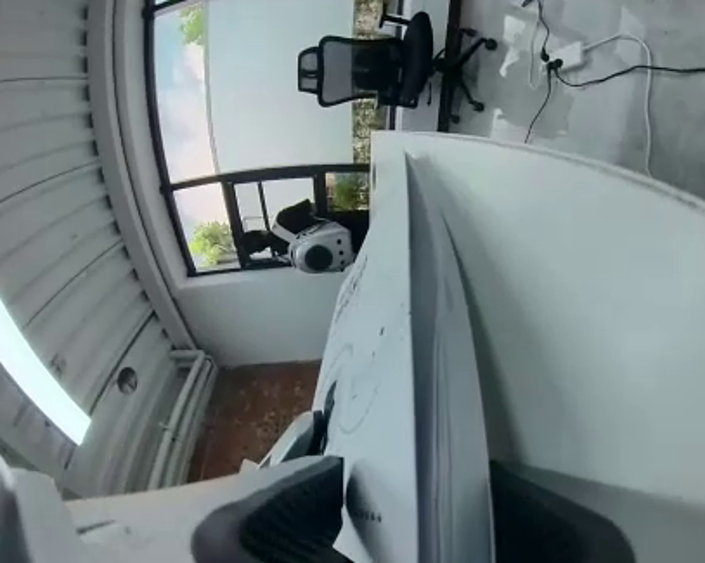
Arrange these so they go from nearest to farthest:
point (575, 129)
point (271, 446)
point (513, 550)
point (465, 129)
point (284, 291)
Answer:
1. point (513, 550)
2. point (575, 129)
3. point (465, 129)
4. point (271, 446)
5. point (284, 291)

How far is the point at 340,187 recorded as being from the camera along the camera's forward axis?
2433 millimetres

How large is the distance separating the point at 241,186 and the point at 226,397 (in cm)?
212.9

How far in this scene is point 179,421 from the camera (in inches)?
80.62

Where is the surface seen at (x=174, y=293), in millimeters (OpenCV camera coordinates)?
(-1839, 64, 2548)

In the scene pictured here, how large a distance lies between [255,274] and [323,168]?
1.196 metres

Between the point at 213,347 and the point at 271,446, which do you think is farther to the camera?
the point at 213,347

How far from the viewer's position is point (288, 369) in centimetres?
291.9

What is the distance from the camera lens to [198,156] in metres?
2.239

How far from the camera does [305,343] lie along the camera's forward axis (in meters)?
2.960

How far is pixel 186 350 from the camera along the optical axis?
265.0 centimetres

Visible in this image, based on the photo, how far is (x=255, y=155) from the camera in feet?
7.444

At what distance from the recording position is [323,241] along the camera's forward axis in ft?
5.759

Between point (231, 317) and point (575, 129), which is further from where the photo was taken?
point (231, 317)

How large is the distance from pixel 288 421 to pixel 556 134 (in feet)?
9.392

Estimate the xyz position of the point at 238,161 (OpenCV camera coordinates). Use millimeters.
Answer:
(-1029, -1070, 2286)

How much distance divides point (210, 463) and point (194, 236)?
2.165m

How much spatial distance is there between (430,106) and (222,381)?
3.351 meters

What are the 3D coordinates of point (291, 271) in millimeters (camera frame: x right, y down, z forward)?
(-601, -109, 2650)

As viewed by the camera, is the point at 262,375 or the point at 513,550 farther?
the point at 262,375

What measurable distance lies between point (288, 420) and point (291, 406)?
0.166m

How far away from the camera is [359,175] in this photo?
2.373 m

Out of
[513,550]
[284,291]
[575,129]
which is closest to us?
[513,550]
